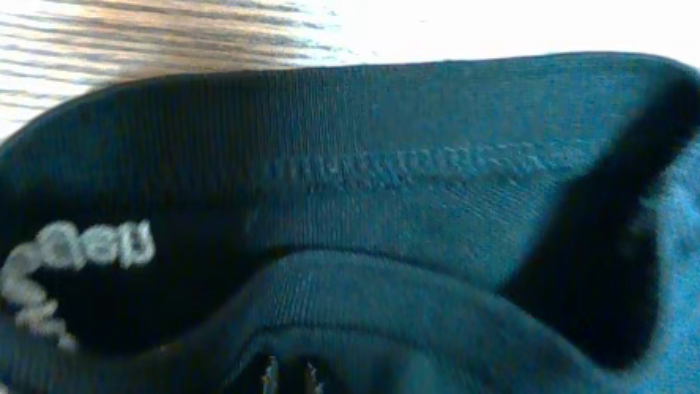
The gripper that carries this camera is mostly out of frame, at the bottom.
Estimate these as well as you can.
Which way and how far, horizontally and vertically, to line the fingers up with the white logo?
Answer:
left: 1.3 in and up: 0.9 in
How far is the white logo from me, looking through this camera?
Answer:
3.7 in
